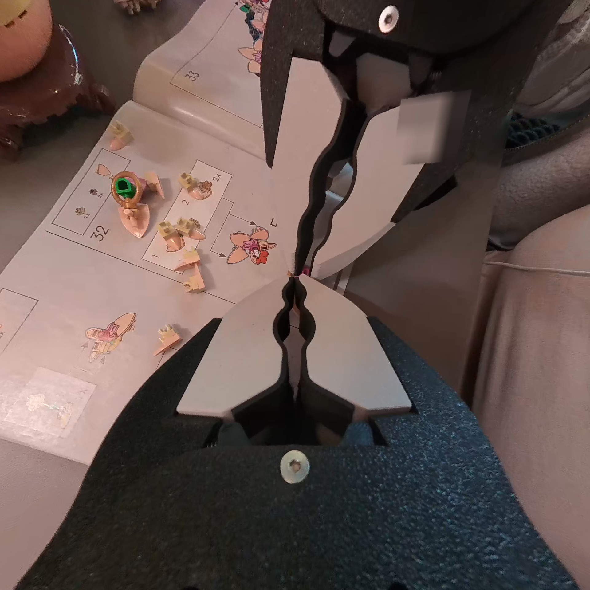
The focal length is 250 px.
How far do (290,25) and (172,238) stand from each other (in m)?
0.112

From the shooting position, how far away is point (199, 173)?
162 mm

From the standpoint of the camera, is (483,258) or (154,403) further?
(483,258)

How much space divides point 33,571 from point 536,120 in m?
0.380

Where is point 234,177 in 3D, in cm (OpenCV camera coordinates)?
(-4.1, -7.9, 16.6)

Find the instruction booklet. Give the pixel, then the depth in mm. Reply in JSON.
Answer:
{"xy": [96, 287], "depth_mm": 136}

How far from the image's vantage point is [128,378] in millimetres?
130

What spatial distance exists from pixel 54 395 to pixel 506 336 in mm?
258

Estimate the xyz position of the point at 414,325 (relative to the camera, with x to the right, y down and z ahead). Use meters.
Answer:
(0.082, 0.021, 0.168)

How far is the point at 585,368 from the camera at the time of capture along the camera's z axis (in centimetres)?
12.0

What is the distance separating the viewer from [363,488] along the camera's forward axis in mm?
46

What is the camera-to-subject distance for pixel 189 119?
0.167 meters

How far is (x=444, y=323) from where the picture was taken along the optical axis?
17.3 centimetres

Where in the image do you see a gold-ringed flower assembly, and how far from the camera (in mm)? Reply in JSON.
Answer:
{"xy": [131, 204], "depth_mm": 139}

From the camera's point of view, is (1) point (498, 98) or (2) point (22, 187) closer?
(1) point (498, 98)

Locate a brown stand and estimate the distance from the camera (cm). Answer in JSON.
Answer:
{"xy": [48, 96], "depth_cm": 13.0}

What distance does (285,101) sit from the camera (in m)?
0.102

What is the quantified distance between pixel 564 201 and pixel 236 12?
0.323 m

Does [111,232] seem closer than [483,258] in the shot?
Yes

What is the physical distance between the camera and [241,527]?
0.138 feet
